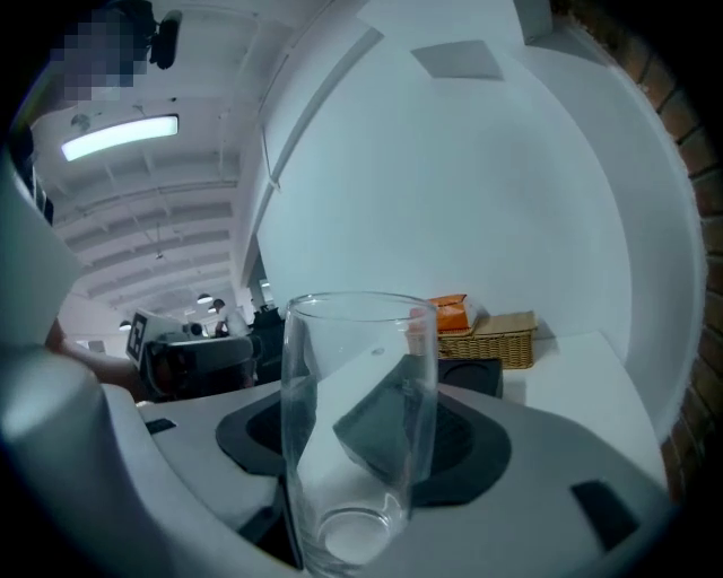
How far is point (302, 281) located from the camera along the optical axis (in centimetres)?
120.3

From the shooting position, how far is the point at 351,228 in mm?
729

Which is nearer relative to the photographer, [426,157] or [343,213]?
[426,157]

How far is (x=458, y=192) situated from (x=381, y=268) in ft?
1.237

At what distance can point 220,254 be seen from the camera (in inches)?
162.43

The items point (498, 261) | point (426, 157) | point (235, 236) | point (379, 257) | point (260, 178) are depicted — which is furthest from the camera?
point (235, 236)

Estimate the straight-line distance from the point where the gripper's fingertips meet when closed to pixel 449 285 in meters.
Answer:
0.479

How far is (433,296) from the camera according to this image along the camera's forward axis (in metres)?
0.537

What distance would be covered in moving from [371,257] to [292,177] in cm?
89.3

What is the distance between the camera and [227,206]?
2.845 meters

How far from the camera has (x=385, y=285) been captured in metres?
0.671

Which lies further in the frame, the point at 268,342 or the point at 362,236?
the point at 268,342

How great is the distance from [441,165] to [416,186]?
0.335 feet

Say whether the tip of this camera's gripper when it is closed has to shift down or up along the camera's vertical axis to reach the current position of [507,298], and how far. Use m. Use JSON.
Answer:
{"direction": "up", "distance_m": 0.031}

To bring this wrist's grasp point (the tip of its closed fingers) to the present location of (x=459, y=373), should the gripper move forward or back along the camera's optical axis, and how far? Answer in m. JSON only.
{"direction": "forward", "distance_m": 0.168}

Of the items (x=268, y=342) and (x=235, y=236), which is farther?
(x=235, y=236)

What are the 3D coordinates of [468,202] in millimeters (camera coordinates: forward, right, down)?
(393, 290, -240)

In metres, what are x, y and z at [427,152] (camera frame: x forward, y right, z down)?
(0.424, 0.202, -0.425)

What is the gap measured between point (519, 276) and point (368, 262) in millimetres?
526

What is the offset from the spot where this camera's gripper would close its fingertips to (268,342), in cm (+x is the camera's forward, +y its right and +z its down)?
(147.5, -95.5, 48.4)

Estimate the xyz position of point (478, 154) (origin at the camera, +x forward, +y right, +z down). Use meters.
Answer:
(0.330, 0.310, -0.365)

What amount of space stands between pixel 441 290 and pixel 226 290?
606.6cm

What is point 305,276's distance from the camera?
45.02 inches

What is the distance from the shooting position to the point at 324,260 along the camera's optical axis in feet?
3.058

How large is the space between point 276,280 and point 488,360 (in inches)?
71.26

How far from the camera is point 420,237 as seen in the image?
522mm

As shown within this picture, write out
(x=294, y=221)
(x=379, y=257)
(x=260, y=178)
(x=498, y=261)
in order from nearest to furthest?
(x=498, y=261), (x=379, y=257), (x=294, y=221), (x=260, y=178)
